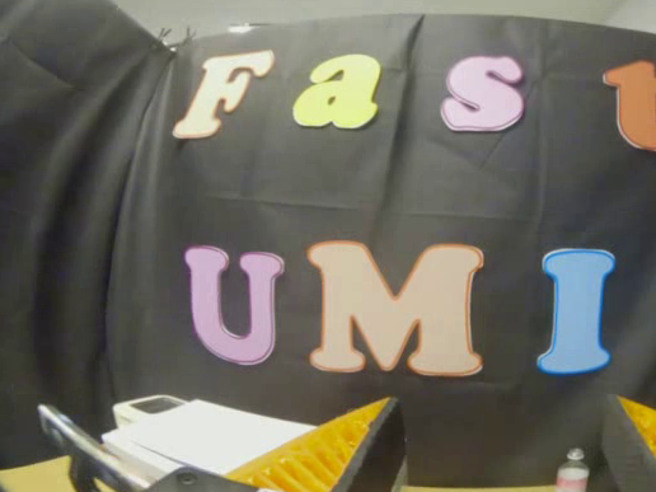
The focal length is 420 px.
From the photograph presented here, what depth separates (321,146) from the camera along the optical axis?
91.2cm

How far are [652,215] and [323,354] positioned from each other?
78.3 cm

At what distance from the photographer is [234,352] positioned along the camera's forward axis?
92.8cm

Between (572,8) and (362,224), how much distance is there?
221.1 centimetres

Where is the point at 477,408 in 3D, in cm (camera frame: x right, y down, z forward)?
(27.4, 38.3, 73.7)

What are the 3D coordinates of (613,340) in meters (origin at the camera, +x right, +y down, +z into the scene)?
(0.553, 0.231, 0.654)

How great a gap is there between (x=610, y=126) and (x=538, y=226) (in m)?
0.317

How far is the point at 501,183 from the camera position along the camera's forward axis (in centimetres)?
76.2

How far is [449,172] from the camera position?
803 millimetres

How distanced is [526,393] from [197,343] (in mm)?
764

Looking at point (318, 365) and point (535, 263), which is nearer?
point (535, 263)

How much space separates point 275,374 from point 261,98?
735 mm

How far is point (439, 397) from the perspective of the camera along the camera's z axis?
0.764 meters

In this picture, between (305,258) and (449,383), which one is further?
(305,258)

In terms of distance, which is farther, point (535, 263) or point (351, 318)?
point (351, 318)

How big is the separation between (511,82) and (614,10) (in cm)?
187.7

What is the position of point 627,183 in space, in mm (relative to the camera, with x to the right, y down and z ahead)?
(607, -150, 667)

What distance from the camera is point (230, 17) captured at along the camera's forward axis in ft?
8.219

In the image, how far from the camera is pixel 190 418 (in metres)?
0.646

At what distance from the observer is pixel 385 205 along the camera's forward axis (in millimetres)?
841

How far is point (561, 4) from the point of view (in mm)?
1742
